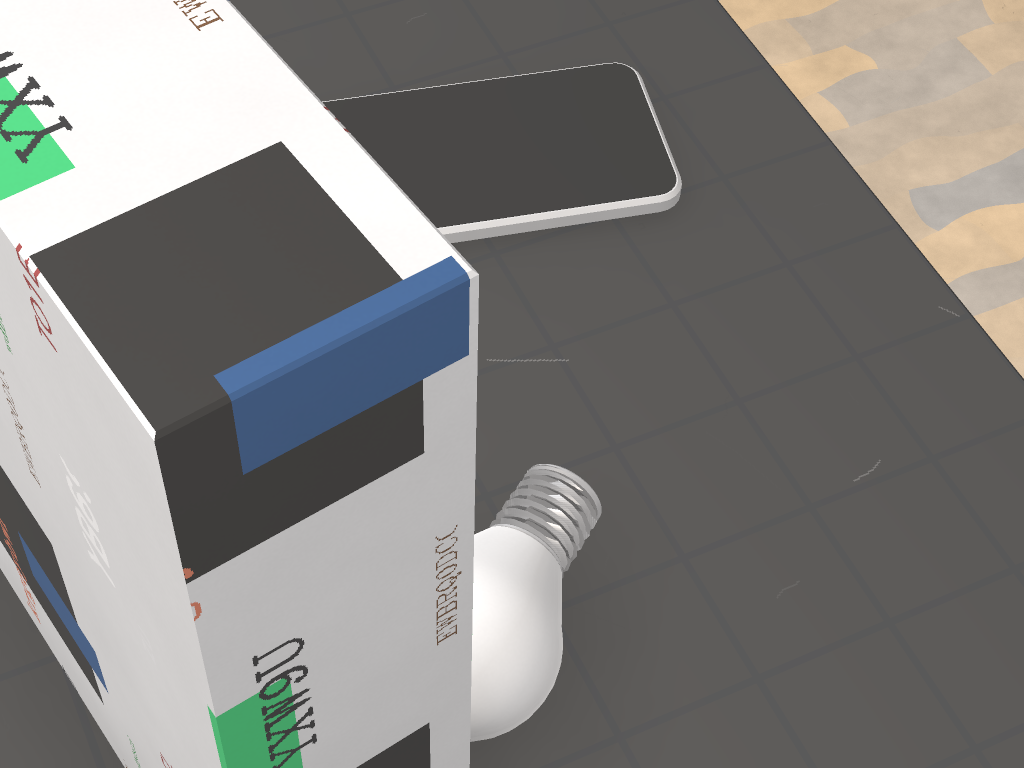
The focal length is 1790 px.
the phone at <521, 149> z distance from camera (cm) = 63.6
farther from lens, pixel <517, 77> or pixel <943, 146> = pixel <943, 146>
front-most of pixel <474, 688>, pixel <106, 490> = pixel <106, 490>
camera-to-pixel <41, 273> distance (cm) = 27.2
pixel <590, 17> camera range (cm) = 69.2
sensor-to-pixel <264, 446> distance (cm) = 27.2
3D distance between the phone at <521, 149> and pixel <264, 446> (cm) = 37.7
3D dist pixel <517, 77> to pixel <943, 146> (cm) = 130.8
